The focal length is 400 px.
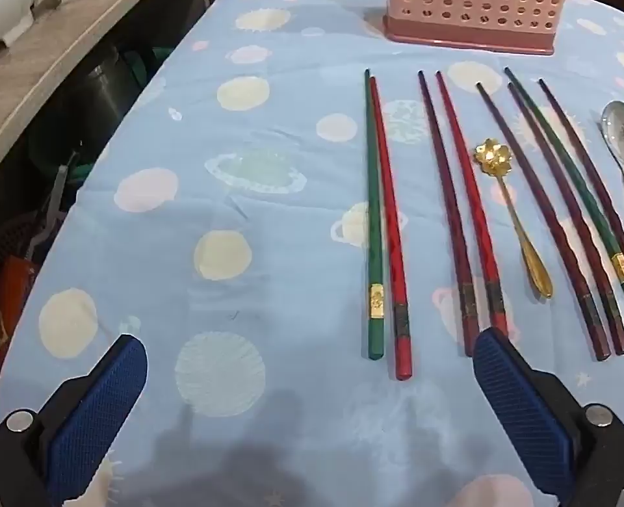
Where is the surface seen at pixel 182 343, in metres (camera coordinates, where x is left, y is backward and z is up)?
(0.069, -0.202, -0.049)

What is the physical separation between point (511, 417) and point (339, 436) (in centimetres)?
10.6

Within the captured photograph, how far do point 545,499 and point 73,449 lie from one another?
0.654 feet

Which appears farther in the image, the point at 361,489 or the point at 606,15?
the point at 606,15

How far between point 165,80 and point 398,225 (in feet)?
0.84

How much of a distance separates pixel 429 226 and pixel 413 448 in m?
0.13

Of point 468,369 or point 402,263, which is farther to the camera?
point 402,263

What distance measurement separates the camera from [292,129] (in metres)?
0.28

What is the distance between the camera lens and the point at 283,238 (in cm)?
23.2

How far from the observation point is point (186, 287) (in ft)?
0.72

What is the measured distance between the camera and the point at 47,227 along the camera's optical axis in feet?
1.56

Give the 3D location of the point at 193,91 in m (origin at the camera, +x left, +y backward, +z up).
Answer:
(0.103, -0.315, 0.139)

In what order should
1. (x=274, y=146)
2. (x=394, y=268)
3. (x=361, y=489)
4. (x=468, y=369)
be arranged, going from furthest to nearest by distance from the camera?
(x=274, y=146) → (x=394, y=268) → (x=468, y=369) → (x=361, y=489)

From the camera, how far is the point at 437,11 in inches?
12.04

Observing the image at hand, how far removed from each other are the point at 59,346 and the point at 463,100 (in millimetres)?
338

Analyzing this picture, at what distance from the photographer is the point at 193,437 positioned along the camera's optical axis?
17.6cm

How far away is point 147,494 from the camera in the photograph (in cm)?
16.0

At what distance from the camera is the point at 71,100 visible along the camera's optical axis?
462 millimetres

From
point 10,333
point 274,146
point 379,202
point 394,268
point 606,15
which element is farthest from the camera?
point 606,15

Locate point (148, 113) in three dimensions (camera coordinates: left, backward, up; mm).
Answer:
(139, -304, 117)

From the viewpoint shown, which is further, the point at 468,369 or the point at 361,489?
the point at 468,369

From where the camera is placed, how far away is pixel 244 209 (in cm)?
24.6

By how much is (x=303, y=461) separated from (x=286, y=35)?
36.6 cm
